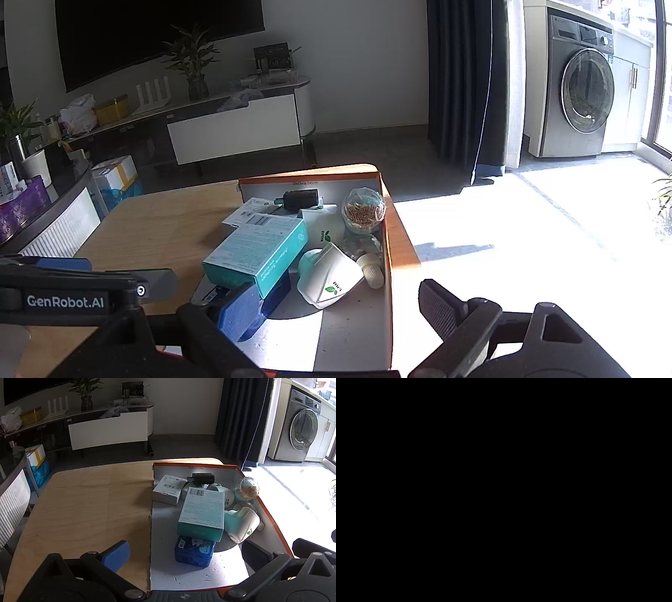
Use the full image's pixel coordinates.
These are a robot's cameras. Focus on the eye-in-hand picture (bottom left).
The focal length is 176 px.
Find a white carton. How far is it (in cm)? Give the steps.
Position in the image: (168, 489)
Edge pixels: (155, 486), (180, 492)
Span in the image = √((180 − 155)² + (492 − 486)²) = 26 px
Real span ≈ 5.7 cm
Distance from the camera = focal length × real span ÷ span in the image = 176 × 5.7 ÷ 26 = 38.6 cm
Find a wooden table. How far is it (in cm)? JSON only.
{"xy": [89, 506], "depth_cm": 34.0}
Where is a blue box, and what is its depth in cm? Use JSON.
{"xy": [193, 552], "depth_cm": 24.9}
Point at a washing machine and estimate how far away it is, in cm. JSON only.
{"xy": [301, 428], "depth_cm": 146.6}
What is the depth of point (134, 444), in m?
1.569
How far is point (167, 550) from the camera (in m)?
0.276
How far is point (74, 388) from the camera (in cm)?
93.7
